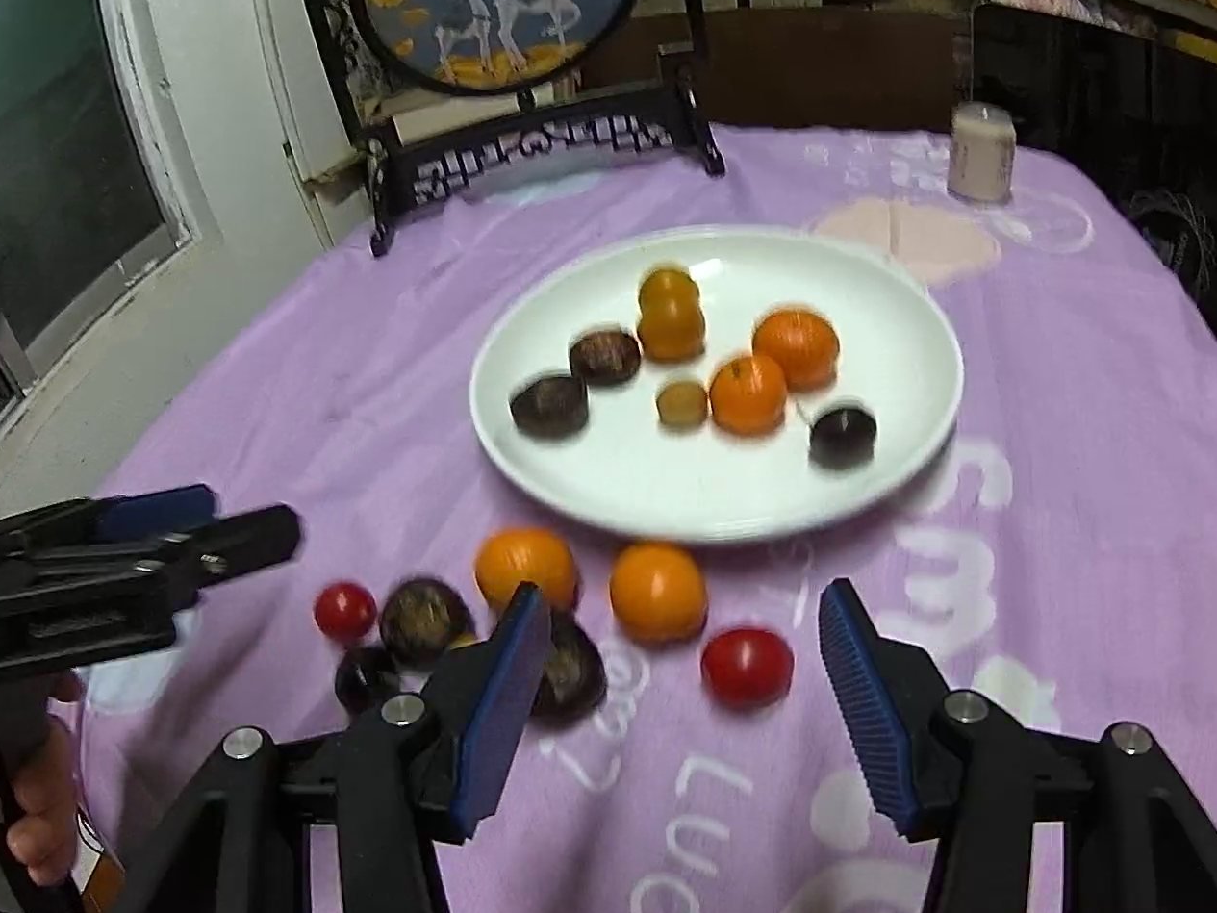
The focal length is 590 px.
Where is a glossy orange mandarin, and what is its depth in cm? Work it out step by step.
Pixel: (656, 581)
Endpoints: (658, 544), (658, 642)
Size in pixels = 642 - 544 = 98 px
Real size ≈ 3.6 cm
Depth = focal length * real size / size in pixels = 590 * 3.6 / 98 = 21.7 cm
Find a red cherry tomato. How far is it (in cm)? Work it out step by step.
Pixel: (747, 664)
Endpoints: (701, 668), (793, 668)
Size in pixels = 793 - 701 = 92 px
Real size ≈ 3.1 cm
Depth = focal length * real size / size in pixels = 590 * 3.1 / 92 = 19.9 cm
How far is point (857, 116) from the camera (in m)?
1.069
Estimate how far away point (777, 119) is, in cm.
112.4
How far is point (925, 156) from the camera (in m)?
0.581
